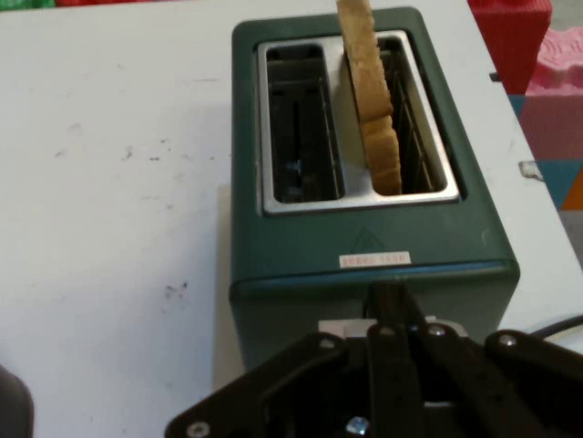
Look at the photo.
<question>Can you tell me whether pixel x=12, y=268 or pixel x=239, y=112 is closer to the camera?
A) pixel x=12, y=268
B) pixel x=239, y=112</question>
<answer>B</answer>
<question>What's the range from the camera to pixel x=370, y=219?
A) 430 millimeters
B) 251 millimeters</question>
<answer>B</answer>
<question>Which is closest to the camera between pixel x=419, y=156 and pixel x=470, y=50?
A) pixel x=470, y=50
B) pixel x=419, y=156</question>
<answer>B</answer>
